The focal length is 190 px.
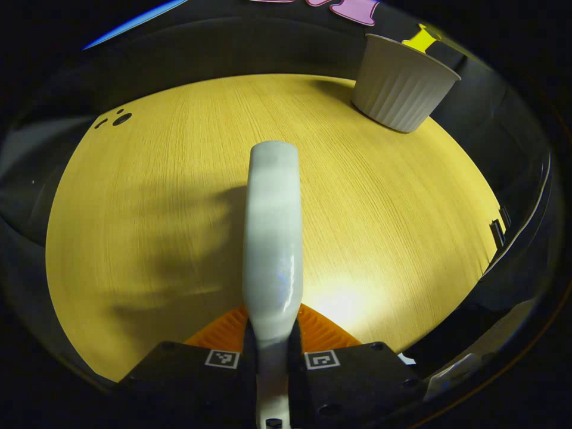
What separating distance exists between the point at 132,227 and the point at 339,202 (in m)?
0.24

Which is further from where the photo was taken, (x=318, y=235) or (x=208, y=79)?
(x=208, y=79)

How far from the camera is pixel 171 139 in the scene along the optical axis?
0.746ft

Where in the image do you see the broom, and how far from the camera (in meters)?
(273, 232), 0.111 meters

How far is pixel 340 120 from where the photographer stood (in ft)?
0.97

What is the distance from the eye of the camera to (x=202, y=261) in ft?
0.55

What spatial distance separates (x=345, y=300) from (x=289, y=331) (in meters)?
0.09

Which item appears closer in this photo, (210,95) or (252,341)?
(252,341)

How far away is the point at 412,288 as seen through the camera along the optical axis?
181 millimetres

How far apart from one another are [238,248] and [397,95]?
379 millimetres

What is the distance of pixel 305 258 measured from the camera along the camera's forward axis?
182 millimetres

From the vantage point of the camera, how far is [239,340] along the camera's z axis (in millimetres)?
82

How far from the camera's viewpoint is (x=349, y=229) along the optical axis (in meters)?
0.20

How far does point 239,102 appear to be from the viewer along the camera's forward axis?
0.28 meters

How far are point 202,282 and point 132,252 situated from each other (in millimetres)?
92

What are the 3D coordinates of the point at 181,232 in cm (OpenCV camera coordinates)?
(-10.8, 2.1, 17.6)

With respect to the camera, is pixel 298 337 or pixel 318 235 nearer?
pixel 298 337

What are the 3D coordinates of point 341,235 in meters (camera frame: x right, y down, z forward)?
(0.060, 0.025, 0.198)
